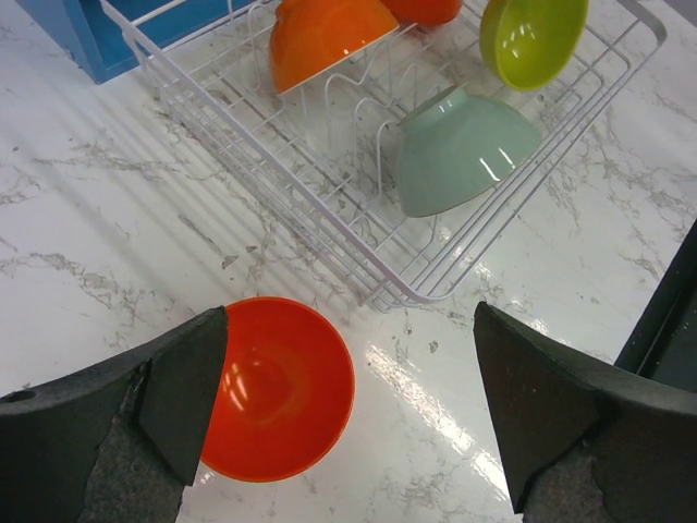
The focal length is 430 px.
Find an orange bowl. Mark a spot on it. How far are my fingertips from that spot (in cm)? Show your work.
Where the fingertips would meet: pixel (350, 316), depth ≈ 14.9 cm
Orange bowl: pixel (284, 400), depth ≈ 30.0 cm
Ahead = object depth - fingertip depth = 30.0 - 14.9 = 15.1 cm
Right of the fingertips ≈ -4.8 cm
Down from the fingertips ≈ 7.8 cm
Total distance = √(ahead² + right² + down²) = √(15.1² + (-4.8)² + 7.8²) = 17.7 cm
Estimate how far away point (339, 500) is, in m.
0.303
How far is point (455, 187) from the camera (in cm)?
29.5
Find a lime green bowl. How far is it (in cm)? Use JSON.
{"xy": [528, 37], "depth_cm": 43.1}
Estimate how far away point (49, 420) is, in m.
0.063
